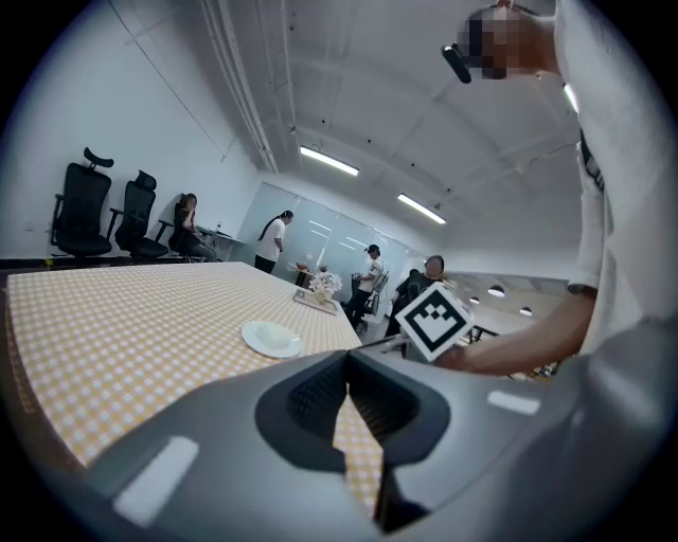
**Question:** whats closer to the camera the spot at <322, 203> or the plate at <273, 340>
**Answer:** plate at <273, 340>

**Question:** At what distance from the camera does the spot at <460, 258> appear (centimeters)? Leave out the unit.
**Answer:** 363.7

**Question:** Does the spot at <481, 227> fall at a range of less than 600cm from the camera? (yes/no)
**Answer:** Yes.

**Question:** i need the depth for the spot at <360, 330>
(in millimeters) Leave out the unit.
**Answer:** 3103

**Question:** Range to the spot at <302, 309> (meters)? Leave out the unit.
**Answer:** 0.711

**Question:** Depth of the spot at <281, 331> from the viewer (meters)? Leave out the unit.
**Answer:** 0.432

